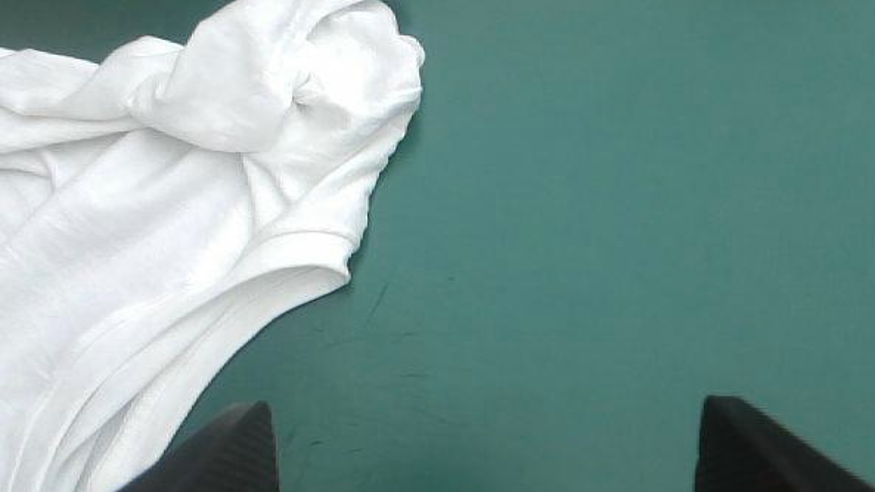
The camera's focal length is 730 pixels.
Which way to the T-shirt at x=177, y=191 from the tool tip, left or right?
left
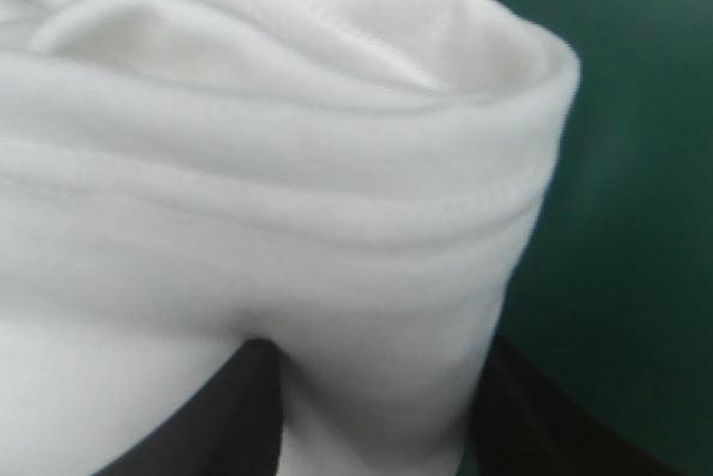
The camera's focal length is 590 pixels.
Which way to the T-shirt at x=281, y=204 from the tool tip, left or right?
left
